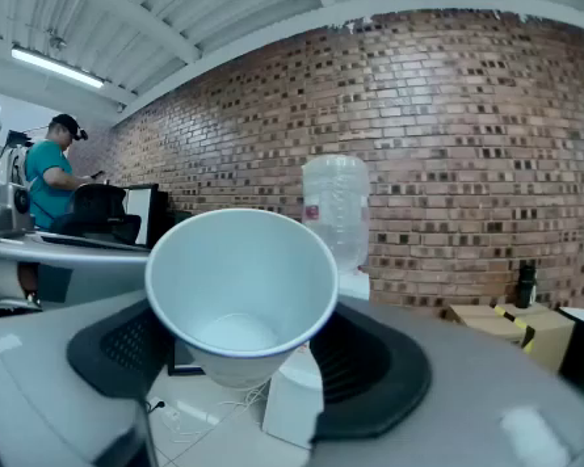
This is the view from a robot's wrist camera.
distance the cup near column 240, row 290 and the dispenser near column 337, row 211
around 61.9cm

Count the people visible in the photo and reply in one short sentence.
There is one person visible.

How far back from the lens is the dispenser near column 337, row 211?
around 68.9cm

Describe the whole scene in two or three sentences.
A gripper with black fingers holds an empty white cup in the foreground of an indoor room. Behind it, a water dispenser with a clear bottle stands near a brick wall, with a cardboard box to the right. On the left, a person in a teal shirt and dark cap stands near a black chair.

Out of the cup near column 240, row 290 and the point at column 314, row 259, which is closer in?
the point at column 314, row 259

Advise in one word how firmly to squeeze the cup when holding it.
Gently

